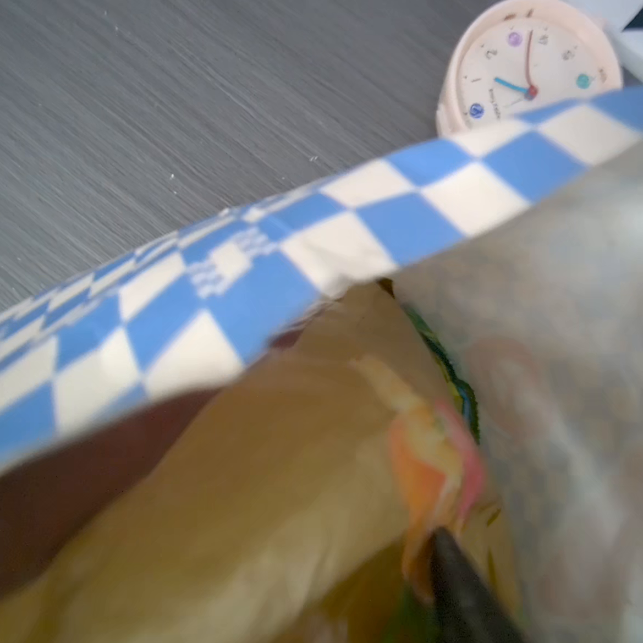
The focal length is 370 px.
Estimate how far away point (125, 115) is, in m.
0.293
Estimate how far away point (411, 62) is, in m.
0.299
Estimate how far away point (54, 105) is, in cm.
29.3
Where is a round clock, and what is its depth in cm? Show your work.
Position in the image: (533, 53)
Endpoints: (447, 75), (603, 32)
Apparent size = sqrt((603 - 447)^2 + (75 - 32)^2) = 162 px
Real size: about 11.8 cm
Distance from the camera = focal length * real size / apparent size = 370 * 11.8 / 162 = 27.0 cm
